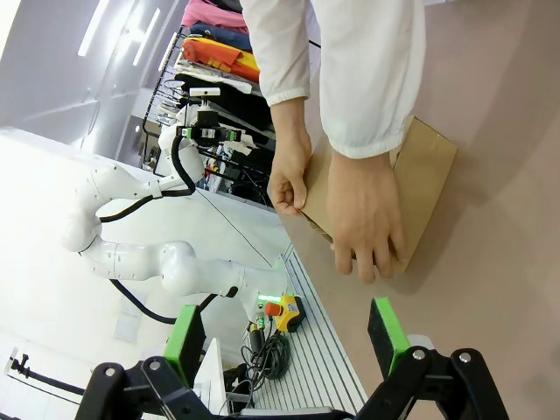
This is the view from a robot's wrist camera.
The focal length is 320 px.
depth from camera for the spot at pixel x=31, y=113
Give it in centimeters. 194.8 centimeters
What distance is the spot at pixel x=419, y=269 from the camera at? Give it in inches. 14.5 inches
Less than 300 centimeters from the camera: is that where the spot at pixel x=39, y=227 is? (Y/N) Y
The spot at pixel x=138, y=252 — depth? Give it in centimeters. 85.5 centimeters
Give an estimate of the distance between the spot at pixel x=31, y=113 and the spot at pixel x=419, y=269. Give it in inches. 113.7 inches
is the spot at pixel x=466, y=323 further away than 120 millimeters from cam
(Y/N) Y
